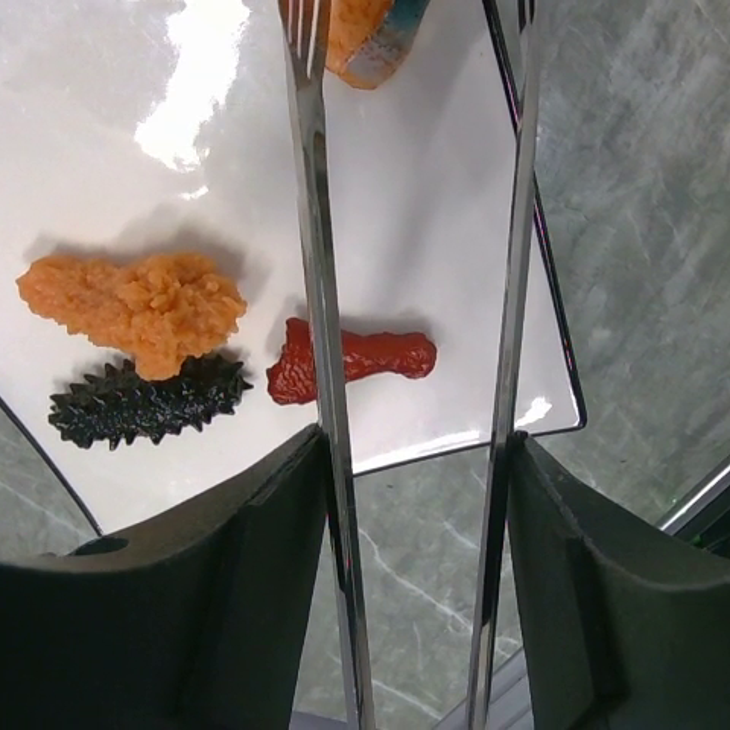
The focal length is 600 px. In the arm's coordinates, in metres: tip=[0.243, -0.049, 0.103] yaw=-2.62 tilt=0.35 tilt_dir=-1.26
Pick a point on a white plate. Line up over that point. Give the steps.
White plate: pixel (125, 122)
Where the gripper would land: (411, 299)
Error right in the image: about -0.087 m
Error up in the image: about 0.063 m
Image right, in the arm's axes = (cos(yaw), sin(yaw)) = (cos(-2.62), sin(-2.62)) = (-0.867, -0.498)
Image up, in the arm's axes = (-sin(yaw), cos(yaw)) = (0.498, -0.867)
Move = error right * image right + error up * image up = -0.087 * (-0.867, -0.498) + 0.063 * (0.498, -0.867) = (0.107, -0.011) m
New position = tip + move = (0.243, -0.049) + (0.107, -0.011) = (0.350, -0.060) m
Distance to move = sqrt(0.107^2 + (-0.011)^2) = 0.108 m
Lined up before the move (within 0.02 m)? 0.108 >= 0.02, so no
